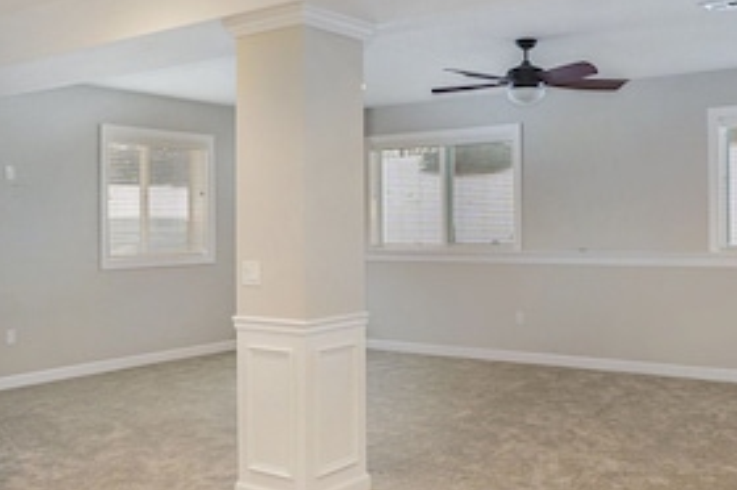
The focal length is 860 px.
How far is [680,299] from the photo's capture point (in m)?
7.10

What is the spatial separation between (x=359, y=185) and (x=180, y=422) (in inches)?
97.6

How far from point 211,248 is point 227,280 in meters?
0.39

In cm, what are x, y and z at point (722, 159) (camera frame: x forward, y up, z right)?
(691, 71, 293)

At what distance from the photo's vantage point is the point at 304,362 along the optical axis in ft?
13.0

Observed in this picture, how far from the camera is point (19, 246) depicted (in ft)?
23.6

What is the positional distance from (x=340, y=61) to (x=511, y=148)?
4289mm

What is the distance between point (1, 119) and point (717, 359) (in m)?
6.08

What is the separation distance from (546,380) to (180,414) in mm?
2931

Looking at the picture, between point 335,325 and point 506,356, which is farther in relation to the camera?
point 506,356

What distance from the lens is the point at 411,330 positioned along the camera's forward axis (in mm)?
8849

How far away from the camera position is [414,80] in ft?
24.2

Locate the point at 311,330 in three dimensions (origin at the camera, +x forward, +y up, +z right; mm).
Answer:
(3974, -386, -248)

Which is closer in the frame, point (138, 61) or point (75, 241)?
point (138, 61)

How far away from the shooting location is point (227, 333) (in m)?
8.89

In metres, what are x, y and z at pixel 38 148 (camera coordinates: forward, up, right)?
(7.32, 0.80, -2.70)

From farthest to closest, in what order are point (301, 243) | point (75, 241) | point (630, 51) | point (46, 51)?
1. point (75, 241)
2. point (630, 51)
3. point (46, 51)
4. point (301, 243)

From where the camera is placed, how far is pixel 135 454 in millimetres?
5094

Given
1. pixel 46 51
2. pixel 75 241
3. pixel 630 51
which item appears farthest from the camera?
pixel 75 241

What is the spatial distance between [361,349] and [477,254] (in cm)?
426

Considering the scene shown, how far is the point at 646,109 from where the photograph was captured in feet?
23.7

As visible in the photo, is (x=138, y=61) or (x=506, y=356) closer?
(x=138, y=61)

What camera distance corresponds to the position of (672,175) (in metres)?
7.13
